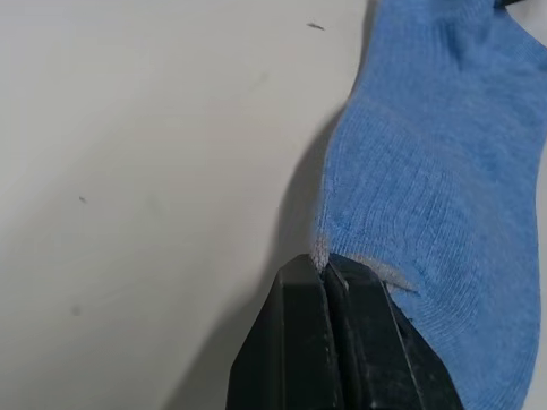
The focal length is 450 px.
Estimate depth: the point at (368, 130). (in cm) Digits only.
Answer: 13.8
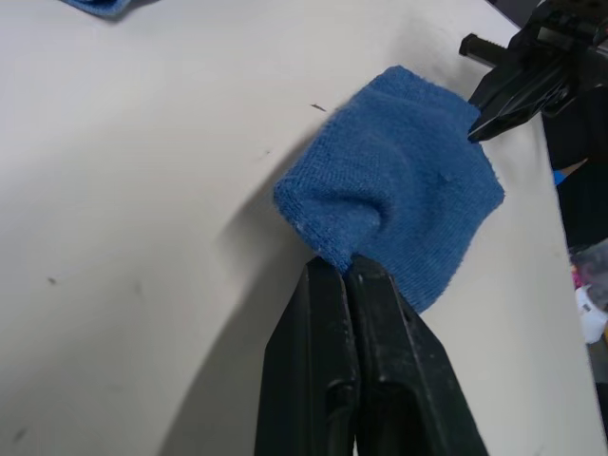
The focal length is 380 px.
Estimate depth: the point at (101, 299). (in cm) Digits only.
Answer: 8.1
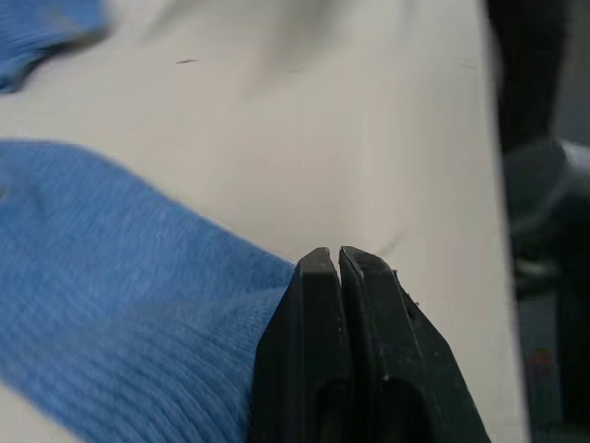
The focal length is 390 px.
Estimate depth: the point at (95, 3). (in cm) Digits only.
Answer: 23.4
